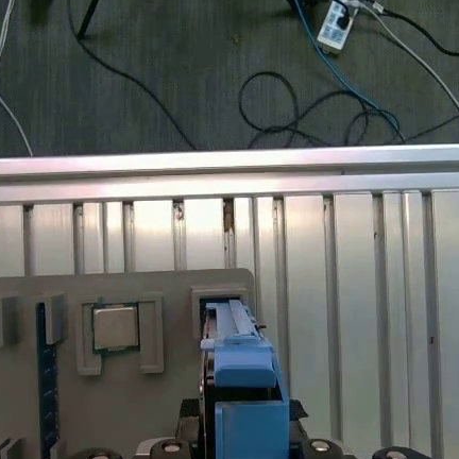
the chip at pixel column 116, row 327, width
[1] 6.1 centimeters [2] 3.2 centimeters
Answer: [2] 3.2 centimeters
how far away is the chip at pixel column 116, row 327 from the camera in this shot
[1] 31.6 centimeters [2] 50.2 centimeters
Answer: [1] 31.6 centimeters
